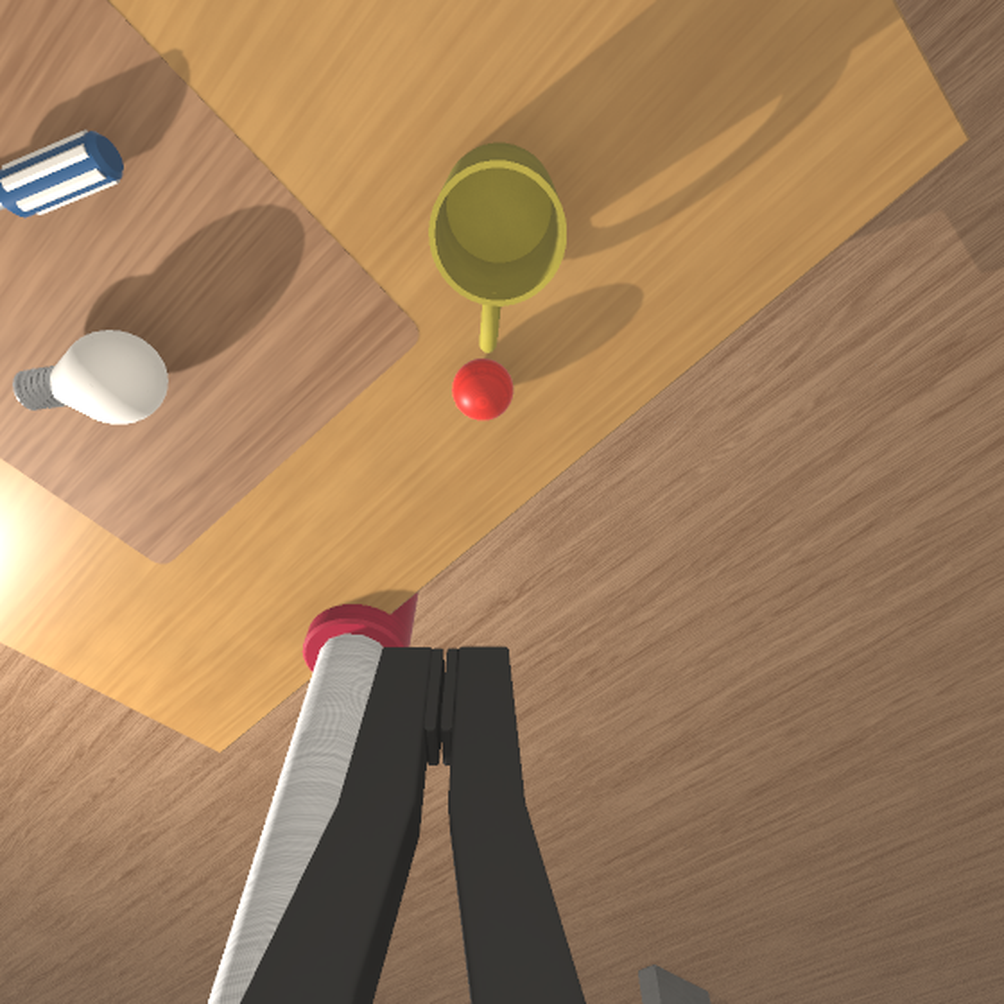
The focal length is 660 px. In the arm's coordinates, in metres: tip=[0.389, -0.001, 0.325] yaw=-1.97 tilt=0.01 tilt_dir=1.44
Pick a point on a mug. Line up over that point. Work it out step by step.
Mug: at (497, 230)
Spot straight below the gripper: (487, 247)
Offset right in the image: about 0.006 m
Offset up in the image: about 0.010 m
Image right, in the arm's axes = (cos(yaw), sin(yaw)) = (cos(-1.97), sin(-1.97)) = (-0.389, -0.921)
Image up, in the arm's axes = (-sin(yaw), cos(yaw)) = (0.921, -0.389)
Move = offset right * image right + offset up * image up = 0.006 * (-0.389, -0.921) + 0.010 * (0.921, -0.389) = (0.007, -0.009) m
New position = tip + move = (0.389, -0.001) + (0.007, -0.009) = (0.396, -0.010) m
Length of the move = sqrt(0.007^2 + (-0.009)^2) = 0.011 m
Lined up before the move (within 0.02 m)? 0.011 < 0.02, so yes
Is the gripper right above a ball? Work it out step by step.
Ball: at (483, 389)
Spot straight below the gripper: (487, 247)
Offset right in the image: about -0.003 m
Offset up in the image: about -0.076 m
Image right, in the arm's axes = (cos(yaw), sin(yaw)) = (cos(-1.97), sin(-1.97)) = (-0.389, -0.921)
Image up, in the arm's axes = (-sin(yaw), cos(yaw)) = (0.921, -0.389)
Move = offset right * image right + offset up * image up = -0.003 * (-0.389, -0.921) + (-0.076) * (0.921, -0.389) = (-0.069, 0.032) m
New position = tip + move = (0.389, -0.001) + (-0.069, 0.032) = (0.320, 0.031) m
Length of the move = sqrt((-0.069)^2 + 0.032^2) = 0.076 m
Lined up (within 0.02 m)? 0.076 >= 0.02, so no
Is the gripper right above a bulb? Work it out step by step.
Bulb: at (99, 379)
Spot straight below the gripper: (487, 247)
Offset right in the image: about -0.227 m
Offset up in the image: about -0.061 m
Image right, in the arm's axes = (cos(yaw), sin(yaw)) = (cos(-1.97), sin(-1.97)) = (-0.389, -0.921)
Image up, in the arm's axes = (-sin(yaw), cos(yaw)) = (0.921, -0.389)
Move = offset right * image right + offset up * image up = -0.227 * (-0.389, -0.921) + (-0.061) * (0.921, -0.389) = (0.032, 0.233) m
New position = tip + move = (0.389, -0.001) + (0.032, 0.233) = (0.421, 0.232) m
Length of the move = sqrt(0.032^2 + 0.233^2) = 0.235 m
Lined up (within 0.02 m)? 0.235 >= 0.02, so no
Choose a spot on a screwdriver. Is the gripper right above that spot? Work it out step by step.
Screwdriver: at (60, 174)
Spot straight below the gripper: (487, 247)
Offset right in the image: about -0.228 m
Offset up in the image: about 0.043 m
Image right, in the arm's axes = (cos(yaw), sin(yaw)) = (cos(-1.97), sin(-1.97)) = (-0.389, -0.921)
Image up, in the arm's axes = (-sin(yaw), cos(yaw)) = (0.921, -0.389)
Move = offset right * image right + offset up * image up = -0.228 * (-0.389, -0.921) + 0.043 * (0.921, -0.389) = (0.128, 0.193) m
New position = tip + move = (0.389, -0.001) + (0.128, 0.193) = (0.517, 0.192) m
Length of the move = sqrt(0.128^2 + 0.193^2) = 0.232 m
Lined up (within 0.02 m)? 0.232 >= 0.02, so no
